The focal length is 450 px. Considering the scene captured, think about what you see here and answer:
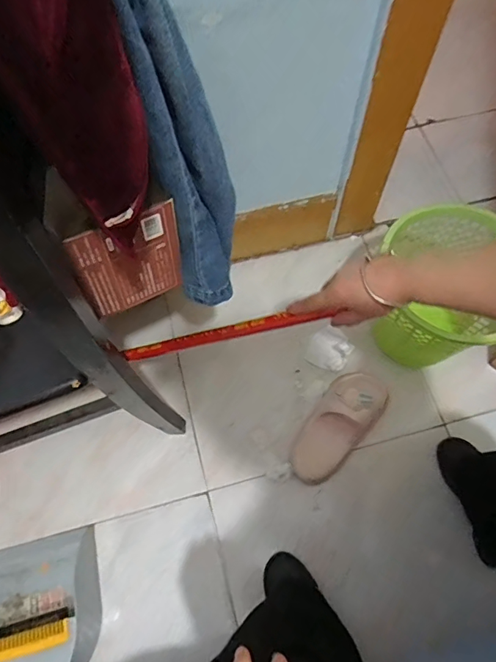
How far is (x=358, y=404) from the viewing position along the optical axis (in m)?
0.890

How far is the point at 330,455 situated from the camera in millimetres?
894

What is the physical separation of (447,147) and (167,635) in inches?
57.69

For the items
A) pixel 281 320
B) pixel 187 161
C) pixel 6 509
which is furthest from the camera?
pixel 6 509

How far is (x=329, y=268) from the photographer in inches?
45.51

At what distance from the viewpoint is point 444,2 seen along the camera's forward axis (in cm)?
65.1

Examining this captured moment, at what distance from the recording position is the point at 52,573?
34.17 inches

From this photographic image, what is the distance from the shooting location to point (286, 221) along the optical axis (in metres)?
1.042

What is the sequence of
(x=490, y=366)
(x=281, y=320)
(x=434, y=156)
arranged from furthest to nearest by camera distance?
(x=434, y=156) > (x=490, y=366) > (x=281, y=320)

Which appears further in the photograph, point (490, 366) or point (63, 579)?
point (490, 366)

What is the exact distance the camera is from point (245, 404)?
3.259 ft

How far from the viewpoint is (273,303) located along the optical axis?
1.113m

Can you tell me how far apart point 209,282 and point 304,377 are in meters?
0.458

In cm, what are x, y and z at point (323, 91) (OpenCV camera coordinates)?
(13.9, -44.0, 83.6)

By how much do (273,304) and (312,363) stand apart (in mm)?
187

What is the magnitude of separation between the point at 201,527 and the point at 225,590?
0.118 m

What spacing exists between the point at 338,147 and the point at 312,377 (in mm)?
487

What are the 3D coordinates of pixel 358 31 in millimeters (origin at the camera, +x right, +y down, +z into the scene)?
(171, -462, 702)

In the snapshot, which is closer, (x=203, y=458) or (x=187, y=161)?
(x=187, y=161)

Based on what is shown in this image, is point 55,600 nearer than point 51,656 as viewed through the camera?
No

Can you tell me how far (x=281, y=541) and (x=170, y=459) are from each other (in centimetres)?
27.3

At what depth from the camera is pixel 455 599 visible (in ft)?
2.564

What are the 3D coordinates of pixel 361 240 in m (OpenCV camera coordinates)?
(0.296, -0.236, 1.181)
